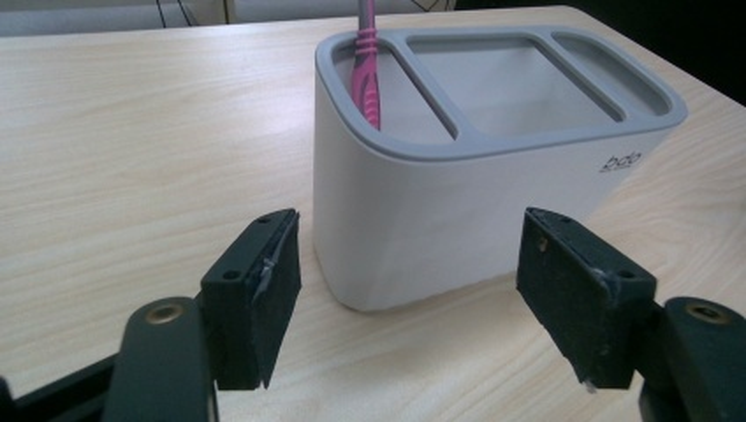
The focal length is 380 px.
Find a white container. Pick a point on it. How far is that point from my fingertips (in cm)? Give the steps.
Where the fingertips would meet: at (405, 236), depth ≈ 11.4 cm
White container: at (526, 113), depth ≈ 22.1 cm
Forward = object depth - fingertip depth = 22.1 - 11.4 = 10.7 cm
Right of the fingertips ≈ 8.0 cm
Down from the fingertips ≈ -6.4 cm
Distance = √(forward² + right² + down²) = √(10.7² + 8.0² + (-6.4)²) = 14.8 cm
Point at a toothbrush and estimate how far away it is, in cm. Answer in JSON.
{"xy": [366, 99], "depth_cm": 14.9}
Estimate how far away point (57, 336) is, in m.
0.167
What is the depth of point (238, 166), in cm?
25.0
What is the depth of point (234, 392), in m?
0.165
